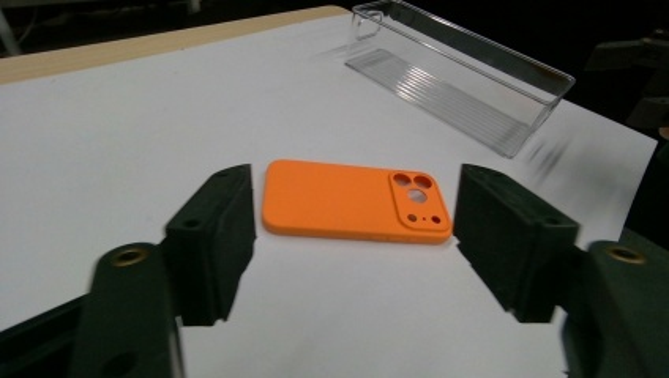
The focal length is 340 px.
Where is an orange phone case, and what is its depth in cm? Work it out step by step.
Location: (338, 200)
Edges: (263, 195), (446, 207)
Apparent size = √((446 − 263)² + (207 − 195)²) = 183 px
Physical size ≈ 15.1 cm
Depth = focal length × physical size ÷ apparent size = 340 × 15.1 ÷ 183 = 28.1 cm
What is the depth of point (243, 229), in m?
0.089
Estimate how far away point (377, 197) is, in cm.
28.7
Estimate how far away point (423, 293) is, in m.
0.245
